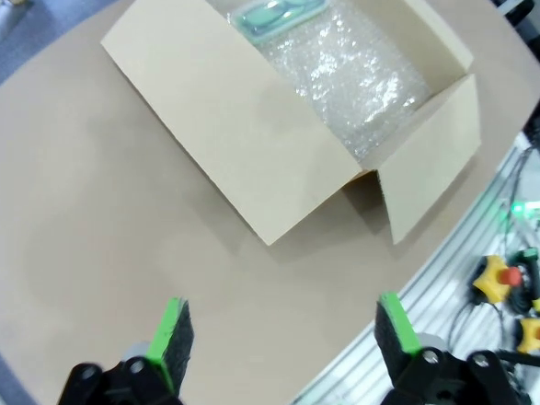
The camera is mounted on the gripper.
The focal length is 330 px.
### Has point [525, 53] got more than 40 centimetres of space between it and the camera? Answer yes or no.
yes

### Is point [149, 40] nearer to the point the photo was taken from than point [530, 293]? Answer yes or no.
yes

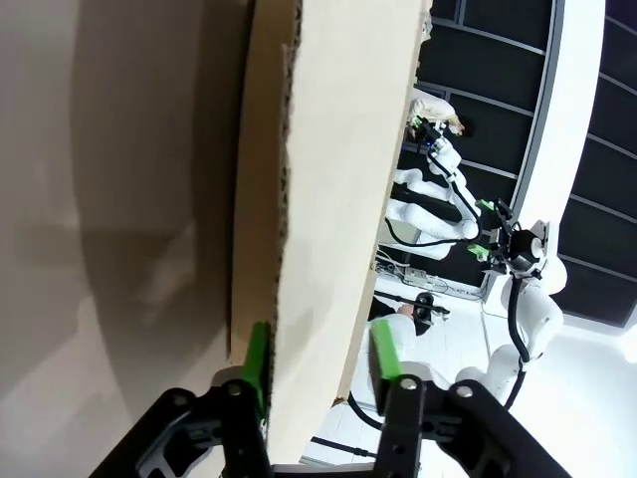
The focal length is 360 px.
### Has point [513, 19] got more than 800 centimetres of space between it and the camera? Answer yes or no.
no

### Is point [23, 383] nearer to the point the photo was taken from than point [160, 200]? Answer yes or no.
yes

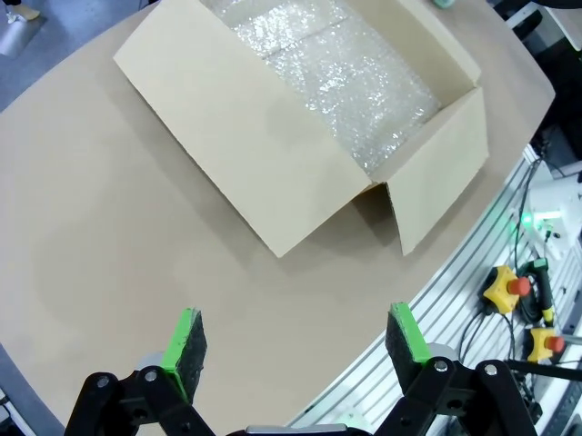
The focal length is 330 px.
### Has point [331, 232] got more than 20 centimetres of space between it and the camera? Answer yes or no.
yes

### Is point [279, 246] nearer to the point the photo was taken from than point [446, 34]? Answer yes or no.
yes

